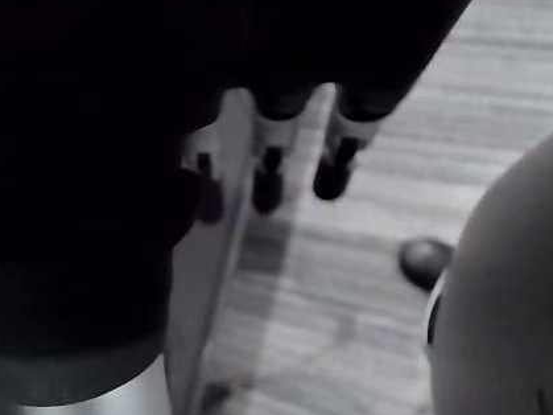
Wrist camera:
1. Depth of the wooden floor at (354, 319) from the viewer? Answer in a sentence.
It's 56.3 centimeters away.
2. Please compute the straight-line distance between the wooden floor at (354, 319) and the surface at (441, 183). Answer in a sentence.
It comes to 21.7 centimeters.
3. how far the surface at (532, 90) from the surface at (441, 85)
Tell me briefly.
About 10.8 centimeters, straight-line.
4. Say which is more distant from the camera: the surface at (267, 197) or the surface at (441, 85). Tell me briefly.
Looks like the surface at (441, 85).
